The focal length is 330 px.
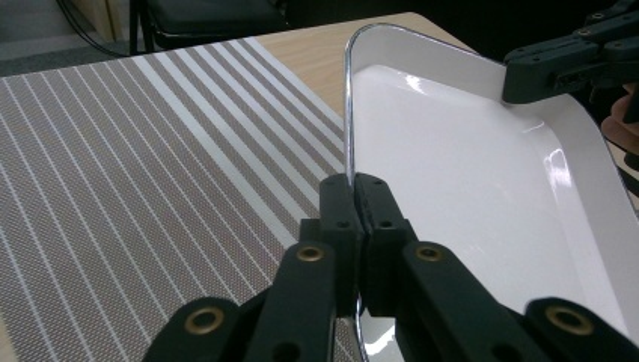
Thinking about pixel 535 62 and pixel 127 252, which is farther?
pixel 127 252

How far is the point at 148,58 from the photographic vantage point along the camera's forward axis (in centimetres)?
34.0

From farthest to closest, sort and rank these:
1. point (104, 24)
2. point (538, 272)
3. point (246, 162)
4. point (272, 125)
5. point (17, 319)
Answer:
1. point (104, 24)
2. point (272, 125)
3. point (246, 162)
4. point (17, 319)
5. point (538, 272)

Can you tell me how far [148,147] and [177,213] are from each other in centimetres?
7.1

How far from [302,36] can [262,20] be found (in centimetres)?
58.4

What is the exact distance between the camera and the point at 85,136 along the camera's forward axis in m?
0.260

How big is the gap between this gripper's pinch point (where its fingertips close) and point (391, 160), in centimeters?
4.6

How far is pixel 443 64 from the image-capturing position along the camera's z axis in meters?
0.169

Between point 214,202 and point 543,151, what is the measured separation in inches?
8.83

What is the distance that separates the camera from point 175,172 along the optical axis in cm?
26.1

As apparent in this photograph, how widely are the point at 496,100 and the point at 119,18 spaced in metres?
1.547

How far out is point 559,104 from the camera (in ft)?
0.623

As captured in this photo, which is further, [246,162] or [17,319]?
[246,162]

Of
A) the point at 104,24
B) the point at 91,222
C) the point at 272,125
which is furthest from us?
the point at 104,24

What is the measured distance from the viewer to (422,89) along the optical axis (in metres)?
0.175

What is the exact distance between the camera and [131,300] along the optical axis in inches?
7.71

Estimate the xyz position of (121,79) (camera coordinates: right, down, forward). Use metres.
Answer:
(-0.190, -0.097, 0.311)

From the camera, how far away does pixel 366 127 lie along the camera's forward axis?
0.503 ft

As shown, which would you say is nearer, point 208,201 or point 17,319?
point 17,319

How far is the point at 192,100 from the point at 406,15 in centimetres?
48.1

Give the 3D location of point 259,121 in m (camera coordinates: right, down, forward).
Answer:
(-0.060, -0.059, 0.325)

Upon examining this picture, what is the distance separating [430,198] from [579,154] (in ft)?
0.343

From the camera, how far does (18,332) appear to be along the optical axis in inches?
6.80

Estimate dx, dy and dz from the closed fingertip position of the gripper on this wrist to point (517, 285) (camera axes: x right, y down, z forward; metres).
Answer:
(0.078, 0.039, 0.029)

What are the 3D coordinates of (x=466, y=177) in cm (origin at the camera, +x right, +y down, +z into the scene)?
(7.5, -0.2, 16.7)

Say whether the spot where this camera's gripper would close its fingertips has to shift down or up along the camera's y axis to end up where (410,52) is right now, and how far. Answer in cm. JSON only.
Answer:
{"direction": "up", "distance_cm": 7.2}

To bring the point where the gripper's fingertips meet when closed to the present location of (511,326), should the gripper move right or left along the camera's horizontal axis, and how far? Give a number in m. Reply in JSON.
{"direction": "right", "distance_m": 0.019}
